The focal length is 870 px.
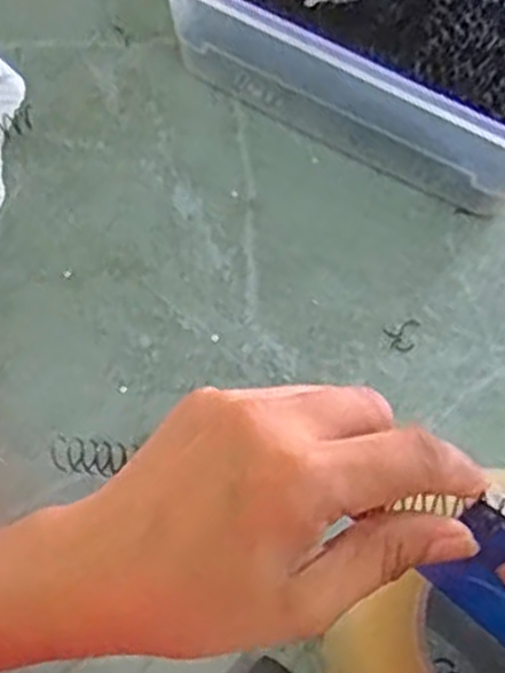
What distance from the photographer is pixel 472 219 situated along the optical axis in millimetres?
475

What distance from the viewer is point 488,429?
0.42m

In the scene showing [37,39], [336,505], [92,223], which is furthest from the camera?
[37,39]

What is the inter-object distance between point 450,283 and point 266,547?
0.27m

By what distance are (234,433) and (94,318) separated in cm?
21.2

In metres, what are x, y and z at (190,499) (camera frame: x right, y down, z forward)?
(-0.016, 0.043, 0.225)

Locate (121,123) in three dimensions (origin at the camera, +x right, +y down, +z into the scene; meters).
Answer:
(-0.072, -0.117, 0.487)

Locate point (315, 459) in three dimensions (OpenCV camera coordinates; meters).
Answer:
(0.016, 0.031, 0.219)

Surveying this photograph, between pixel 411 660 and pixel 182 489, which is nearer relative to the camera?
pixel 182 489

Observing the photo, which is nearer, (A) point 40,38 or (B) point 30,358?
(B) point 30,358

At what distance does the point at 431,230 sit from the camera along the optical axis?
47.0cm

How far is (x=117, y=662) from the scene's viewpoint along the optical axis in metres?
0.34

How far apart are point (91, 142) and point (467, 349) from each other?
22.7 centimetres

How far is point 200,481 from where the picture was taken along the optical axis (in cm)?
22.7

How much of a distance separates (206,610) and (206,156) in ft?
1.00

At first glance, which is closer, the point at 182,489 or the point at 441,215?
the point at 182,489

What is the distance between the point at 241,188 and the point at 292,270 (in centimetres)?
5.6

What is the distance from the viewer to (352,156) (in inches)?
19.06

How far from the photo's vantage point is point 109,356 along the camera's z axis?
1.365 ft

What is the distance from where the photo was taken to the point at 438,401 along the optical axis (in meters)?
0.42

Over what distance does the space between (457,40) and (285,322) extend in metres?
0.17

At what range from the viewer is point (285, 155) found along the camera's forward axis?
1.588 ft

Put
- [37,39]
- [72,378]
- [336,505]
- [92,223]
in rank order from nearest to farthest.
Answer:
1. [336,505]
2. [72,378]
3. [92,223]
4. [37,39]
